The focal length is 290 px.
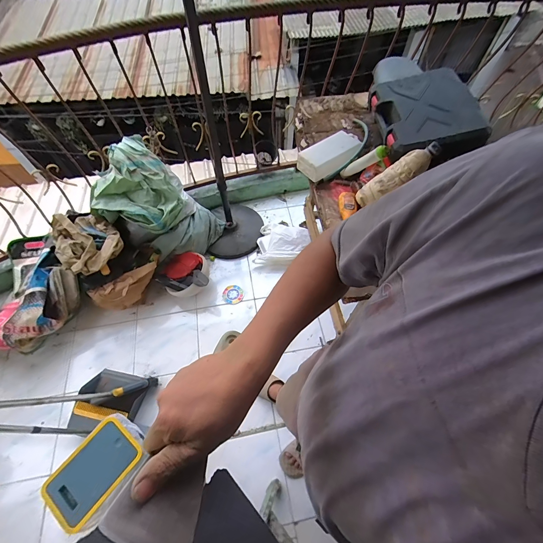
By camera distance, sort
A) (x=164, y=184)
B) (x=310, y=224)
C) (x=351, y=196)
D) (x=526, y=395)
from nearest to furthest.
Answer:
(x=526, y=395)
(x=351, y=196)
(x=164, y=184)
(x=310, y=224)

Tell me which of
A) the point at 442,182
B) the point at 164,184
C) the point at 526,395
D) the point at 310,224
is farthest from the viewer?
the point at 310,224

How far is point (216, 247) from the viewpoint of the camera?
157.5 cm

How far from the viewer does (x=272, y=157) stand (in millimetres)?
1729

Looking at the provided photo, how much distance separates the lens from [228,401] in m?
0.25

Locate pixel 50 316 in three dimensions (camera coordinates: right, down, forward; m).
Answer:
(-0.974, 0.199, 1.279)

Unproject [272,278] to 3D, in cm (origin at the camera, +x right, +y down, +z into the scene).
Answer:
(0.4, 3.8, 153.8)

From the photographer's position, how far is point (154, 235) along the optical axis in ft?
4.48

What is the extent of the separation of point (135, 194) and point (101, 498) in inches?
42.43

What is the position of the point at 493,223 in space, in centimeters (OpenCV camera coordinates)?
(13.6, -2.9, 17.7)

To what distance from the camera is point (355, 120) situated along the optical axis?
41.86 inches

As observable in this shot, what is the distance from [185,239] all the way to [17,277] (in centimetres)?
89.8

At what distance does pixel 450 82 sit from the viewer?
0.86 m

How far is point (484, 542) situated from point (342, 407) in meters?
0.13

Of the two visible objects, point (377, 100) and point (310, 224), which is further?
point (310, 224)

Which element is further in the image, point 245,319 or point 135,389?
point 245,319

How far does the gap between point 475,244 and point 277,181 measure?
168.6cm

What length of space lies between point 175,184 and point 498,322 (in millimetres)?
1494

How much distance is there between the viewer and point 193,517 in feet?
0.75

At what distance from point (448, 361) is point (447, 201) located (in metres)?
0.11

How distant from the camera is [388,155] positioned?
0.80 metres

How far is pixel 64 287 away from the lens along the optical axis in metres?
1.29

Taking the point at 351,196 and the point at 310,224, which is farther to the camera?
the point at 310,224
